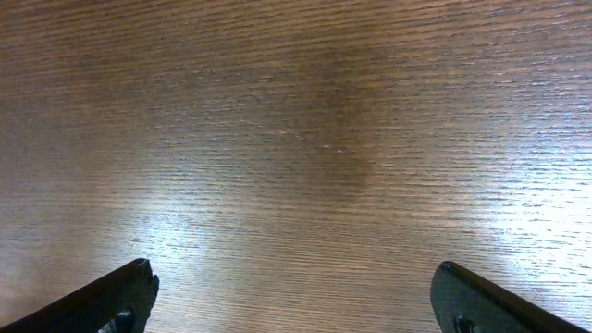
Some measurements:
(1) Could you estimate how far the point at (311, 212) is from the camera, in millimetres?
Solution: 145 millimetres
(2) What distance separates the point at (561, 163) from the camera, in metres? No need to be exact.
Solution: 0.11 metres
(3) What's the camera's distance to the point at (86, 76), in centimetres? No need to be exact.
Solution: 15 centimetres
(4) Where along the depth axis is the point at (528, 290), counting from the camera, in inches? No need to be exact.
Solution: 5 inches
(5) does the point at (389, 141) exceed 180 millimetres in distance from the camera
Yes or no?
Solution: No
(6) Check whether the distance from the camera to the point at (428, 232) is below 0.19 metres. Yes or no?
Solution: Yes
